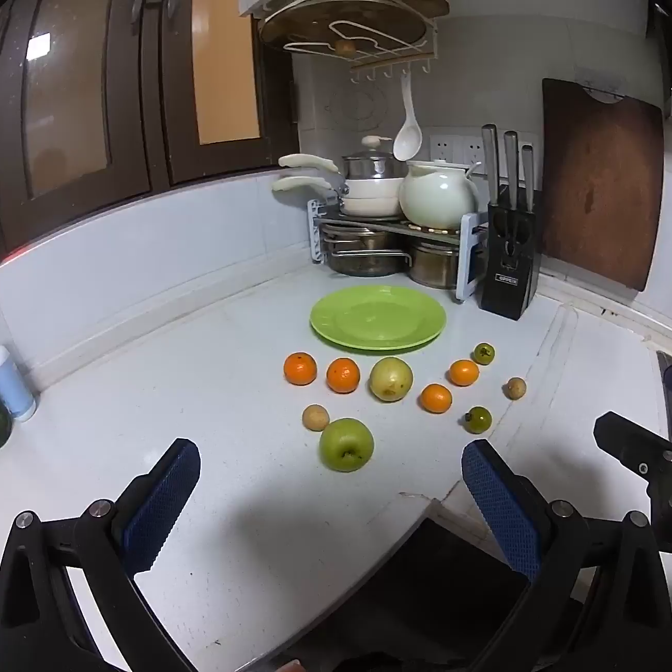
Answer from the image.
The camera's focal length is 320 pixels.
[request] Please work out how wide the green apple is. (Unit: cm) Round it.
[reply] It's about 5 centimetres across.
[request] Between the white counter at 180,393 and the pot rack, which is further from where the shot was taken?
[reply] The pot rack lies farther out.
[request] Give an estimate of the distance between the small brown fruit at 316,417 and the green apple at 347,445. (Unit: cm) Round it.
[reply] They're about 7 centimetres apart.
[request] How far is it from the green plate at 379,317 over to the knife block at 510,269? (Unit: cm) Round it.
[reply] It's about 25 centimetres.
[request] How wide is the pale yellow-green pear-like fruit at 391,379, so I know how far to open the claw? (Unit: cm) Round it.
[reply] About 5 centimetres.
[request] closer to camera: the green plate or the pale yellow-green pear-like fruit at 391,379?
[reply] Should be the pale yellow-green pear-like fruit.
